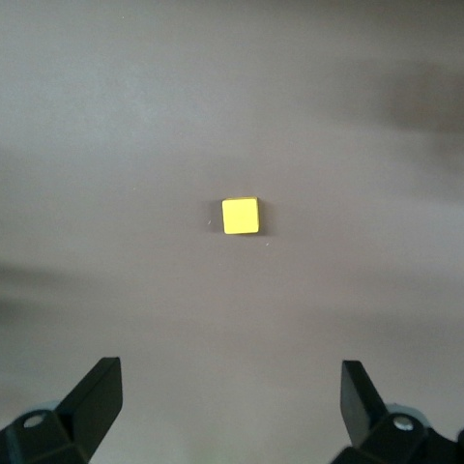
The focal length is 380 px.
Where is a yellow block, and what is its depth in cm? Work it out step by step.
Pixel: (241, 212)
Endpoints: (222, 215), (258, 215)
Size in pixels = 258 - 222 = 36 px
True size ~ 5.2 cm
Distance from the camera = focal length * true size / size in pixels = 380 * 5.2 / 36 = 54.9 cm
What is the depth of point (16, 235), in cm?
61.5
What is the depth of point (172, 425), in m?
0.665
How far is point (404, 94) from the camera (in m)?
0.554
